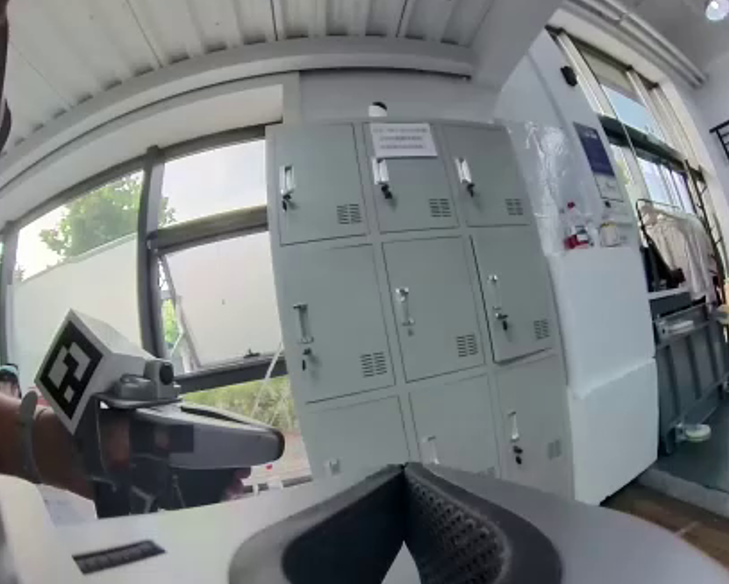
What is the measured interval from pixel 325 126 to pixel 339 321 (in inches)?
26.30

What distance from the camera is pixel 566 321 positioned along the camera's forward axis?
78.7 centimetres

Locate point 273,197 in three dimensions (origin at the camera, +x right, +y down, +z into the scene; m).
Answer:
(-0.282, -0.288, 0.821)

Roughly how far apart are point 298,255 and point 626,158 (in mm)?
3461

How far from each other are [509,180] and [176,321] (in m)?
1.764

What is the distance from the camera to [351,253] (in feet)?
2.641

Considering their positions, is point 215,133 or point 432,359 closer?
point 432,359

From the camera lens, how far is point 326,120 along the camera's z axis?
89.3 centimetres

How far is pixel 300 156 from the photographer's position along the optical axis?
855mm

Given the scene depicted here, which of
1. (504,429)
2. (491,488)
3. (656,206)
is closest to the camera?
(491,488)

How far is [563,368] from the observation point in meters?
0.777

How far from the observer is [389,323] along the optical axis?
0.772 meters

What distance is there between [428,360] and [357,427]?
0.929ft

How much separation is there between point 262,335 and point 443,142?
121.8 centimetres

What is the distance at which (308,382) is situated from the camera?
725mm

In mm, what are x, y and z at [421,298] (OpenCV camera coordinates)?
(169, 17, 792)

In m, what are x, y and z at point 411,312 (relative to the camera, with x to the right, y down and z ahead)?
(0.135, 0.059, 0.782)

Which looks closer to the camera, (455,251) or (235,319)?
(455,251)

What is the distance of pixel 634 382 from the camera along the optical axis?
70.4 cm

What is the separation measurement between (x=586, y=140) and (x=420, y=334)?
157.4cm

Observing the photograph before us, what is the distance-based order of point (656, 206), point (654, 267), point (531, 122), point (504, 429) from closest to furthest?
point (504, 429), point (531, 122), point (654, 267), point (656, 206)

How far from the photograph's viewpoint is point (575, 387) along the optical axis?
0.731 m

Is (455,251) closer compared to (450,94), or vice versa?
(455,251)
